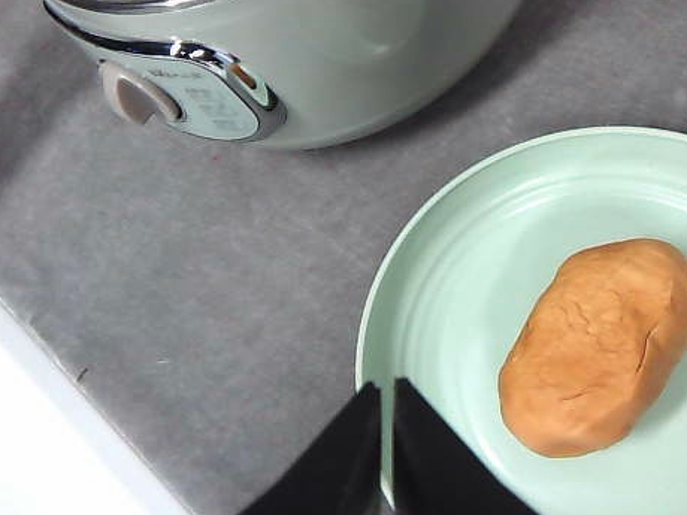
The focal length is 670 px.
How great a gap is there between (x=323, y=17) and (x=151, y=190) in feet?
0.633

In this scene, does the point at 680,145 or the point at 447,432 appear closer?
the point at 447,432

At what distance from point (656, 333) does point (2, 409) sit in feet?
1.152

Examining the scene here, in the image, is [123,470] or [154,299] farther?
[154,299]

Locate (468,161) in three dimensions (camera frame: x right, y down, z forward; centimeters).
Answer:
(6.3, -4.8, 33.5)

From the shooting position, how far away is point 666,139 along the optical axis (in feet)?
0.897

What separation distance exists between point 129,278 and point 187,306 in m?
0.046

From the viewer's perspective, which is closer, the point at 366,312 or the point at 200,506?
the point at 366,312

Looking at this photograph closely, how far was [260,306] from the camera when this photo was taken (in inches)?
14.00

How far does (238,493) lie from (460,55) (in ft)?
0.756

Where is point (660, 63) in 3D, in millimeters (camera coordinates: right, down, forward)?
(150, -92, 311)

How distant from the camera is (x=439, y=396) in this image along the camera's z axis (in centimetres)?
30.0

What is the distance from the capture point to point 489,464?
0.284 m

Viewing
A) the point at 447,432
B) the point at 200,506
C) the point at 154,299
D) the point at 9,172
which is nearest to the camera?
the point at 447,432

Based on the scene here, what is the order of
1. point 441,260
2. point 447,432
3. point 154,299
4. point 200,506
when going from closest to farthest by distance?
point 447,432, point 441,260, point 200,506, point 154,299

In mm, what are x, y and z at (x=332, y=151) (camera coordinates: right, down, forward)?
(-6, -58, 368)

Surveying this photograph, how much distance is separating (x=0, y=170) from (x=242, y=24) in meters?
0.283

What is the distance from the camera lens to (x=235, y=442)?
33.7cm

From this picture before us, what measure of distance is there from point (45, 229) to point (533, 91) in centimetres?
30.4

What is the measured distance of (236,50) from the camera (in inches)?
10.61

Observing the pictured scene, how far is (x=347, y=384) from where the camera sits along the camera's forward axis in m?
0.324

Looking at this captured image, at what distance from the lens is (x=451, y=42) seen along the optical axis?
0.295m

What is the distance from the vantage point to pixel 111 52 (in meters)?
0.291
